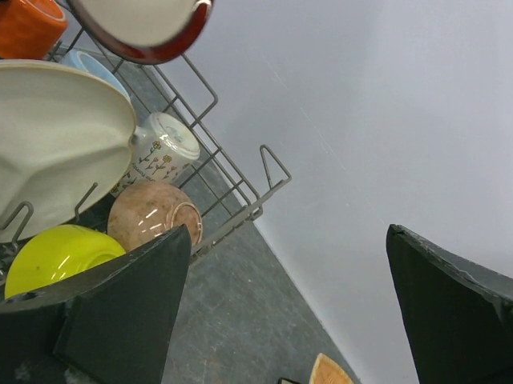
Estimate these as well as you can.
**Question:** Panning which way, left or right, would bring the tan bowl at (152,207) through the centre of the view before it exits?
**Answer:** left

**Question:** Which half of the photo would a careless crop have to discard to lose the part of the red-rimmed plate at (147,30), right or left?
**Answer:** left

